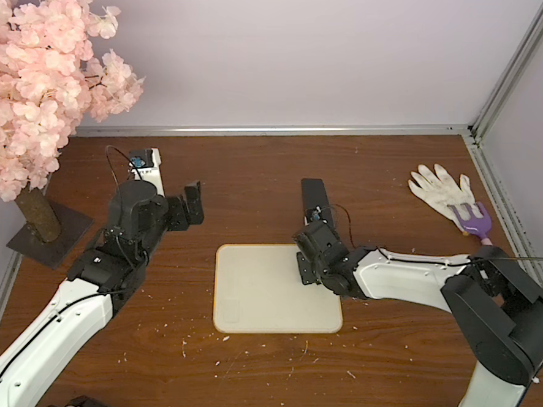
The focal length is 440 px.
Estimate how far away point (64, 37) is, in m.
0.634
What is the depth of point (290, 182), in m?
1.126
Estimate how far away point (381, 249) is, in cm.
68.4
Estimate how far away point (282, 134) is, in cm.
124.1
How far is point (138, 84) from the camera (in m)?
0.853
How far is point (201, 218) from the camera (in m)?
0.737
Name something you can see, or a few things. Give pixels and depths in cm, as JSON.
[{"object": "pink cherry blossom tree", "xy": [19, 68], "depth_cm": 65.2}, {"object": "white work glove", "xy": [434, 189], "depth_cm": 110.3}, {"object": "dark metal tree base plate", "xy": [26, 243], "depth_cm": 102.4}]
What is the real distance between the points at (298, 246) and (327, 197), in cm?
33.3
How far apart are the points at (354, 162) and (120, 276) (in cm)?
79.4
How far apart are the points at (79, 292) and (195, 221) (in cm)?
24.4
